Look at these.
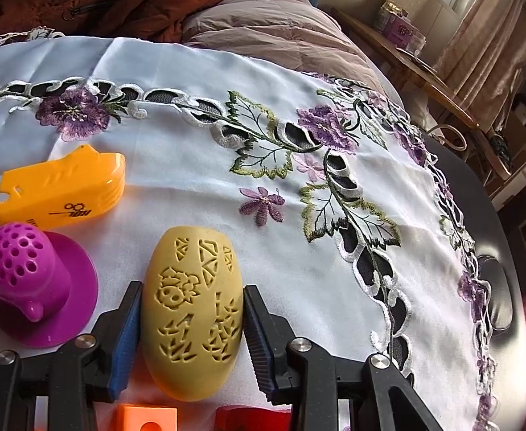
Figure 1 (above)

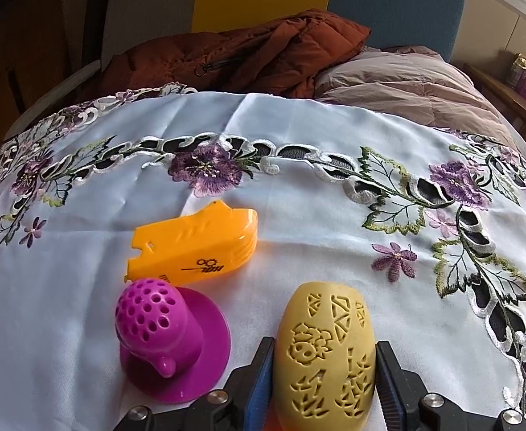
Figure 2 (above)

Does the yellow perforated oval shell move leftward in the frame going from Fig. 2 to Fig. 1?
yes
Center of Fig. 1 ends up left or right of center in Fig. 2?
right
